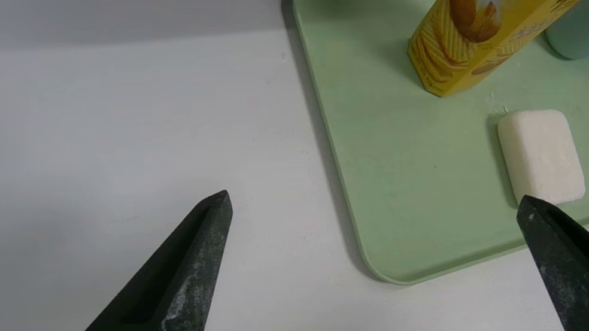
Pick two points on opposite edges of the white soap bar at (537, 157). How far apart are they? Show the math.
Actual size: about 6.4 cm
Opposite edges: (506, 166), (575, 148)
Size in pixels = sqrt((575 - 506)^2 + (166 - 148)^2) = 71 px
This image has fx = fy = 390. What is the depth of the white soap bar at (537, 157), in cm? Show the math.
Distance from the camera = focal length * actual size / size in pixels = 390 * 6.4 / 71 = 35.2 cm
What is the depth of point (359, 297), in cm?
28.8
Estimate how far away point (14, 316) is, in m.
0.226
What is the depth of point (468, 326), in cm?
30.9
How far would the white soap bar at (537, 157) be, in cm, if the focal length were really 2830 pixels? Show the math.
Distance from the camera = focal length * actual size / size in pixels = 2830 * 6.4 / 71 = 255.1 cm
